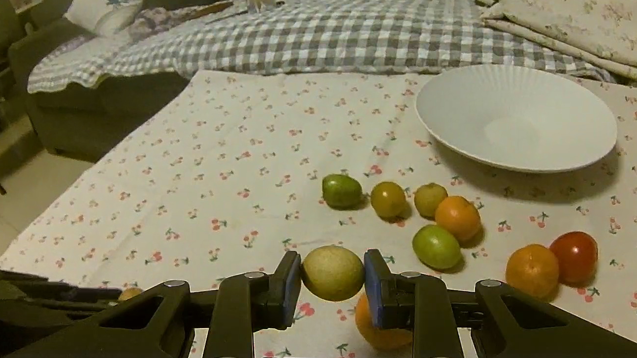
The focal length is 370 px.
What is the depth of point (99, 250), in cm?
31.0
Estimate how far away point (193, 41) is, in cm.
66.1
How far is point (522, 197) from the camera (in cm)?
28.5
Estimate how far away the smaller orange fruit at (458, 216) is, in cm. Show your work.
True span: about 3.6 cm
Opposite edges: (440, 202), (478, 232)
Span in the image = sqrt((478 - 440)^2 + (232 - 202)^2) = 48 px
Depth = focal length * true span / span in the image = 370 * 3.6 / 48 = 27.8 cm
